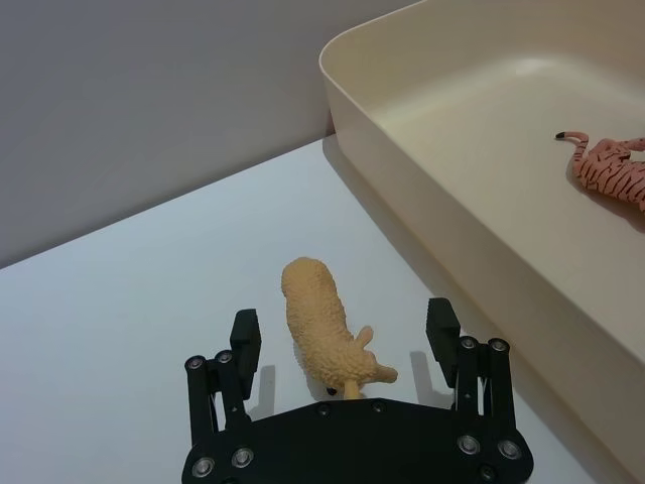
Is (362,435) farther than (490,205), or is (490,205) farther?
(490,205)

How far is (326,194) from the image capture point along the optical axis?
0.298 m

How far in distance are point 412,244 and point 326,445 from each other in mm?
171

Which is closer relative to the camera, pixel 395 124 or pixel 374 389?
pixel 374 389

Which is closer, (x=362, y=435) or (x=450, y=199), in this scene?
(x=362, y=435)

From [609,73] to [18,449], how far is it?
47.7 centimetres

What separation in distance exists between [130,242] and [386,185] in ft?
0.609

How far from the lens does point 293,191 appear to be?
303 mm

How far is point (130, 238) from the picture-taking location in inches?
11.31

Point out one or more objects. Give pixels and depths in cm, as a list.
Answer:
- small yellow toy sheep (320, 321): 16.5 cm

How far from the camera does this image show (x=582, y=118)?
1.026 ft

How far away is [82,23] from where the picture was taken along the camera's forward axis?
219mm

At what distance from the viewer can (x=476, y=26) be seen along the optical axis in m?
0.331

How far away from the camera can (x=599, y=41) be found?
32.2 centimetres

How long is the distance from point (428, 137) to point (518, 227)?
0.106m

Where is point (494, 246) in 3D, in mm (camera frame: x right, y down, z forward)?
(72, 4, 167)

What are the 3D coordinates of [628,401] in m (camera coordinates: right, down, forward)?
(0.108, 0.059, 0.139)

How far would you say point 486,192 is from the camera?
0.901 ft
